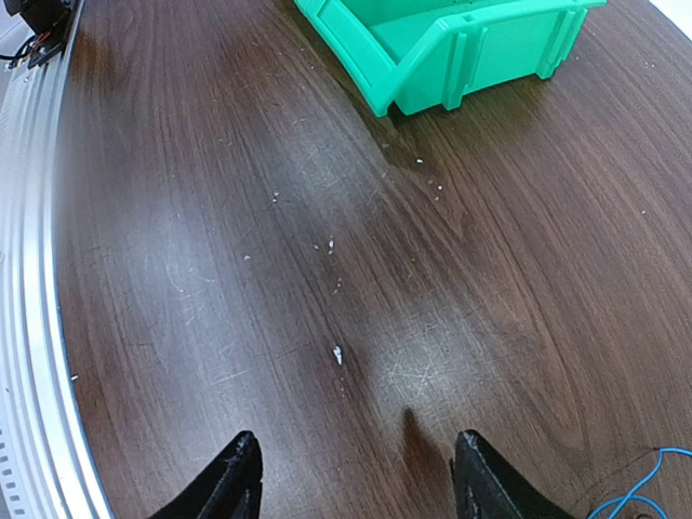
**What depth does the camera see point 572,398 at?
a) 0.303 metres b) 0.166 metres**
b

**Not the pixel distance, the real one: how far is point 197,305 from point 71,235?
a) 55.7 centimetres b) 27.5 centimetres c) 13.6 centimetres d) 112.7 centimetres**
c

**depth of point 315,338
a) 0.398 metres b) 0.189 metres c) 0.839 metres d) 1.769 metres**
b

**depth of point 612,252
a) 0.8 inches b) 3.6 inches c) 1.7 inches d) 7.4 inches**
d

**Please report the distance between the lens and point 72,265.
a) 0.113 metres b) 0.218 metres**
b

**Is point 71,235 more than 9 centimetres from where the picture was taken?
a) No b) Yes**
b

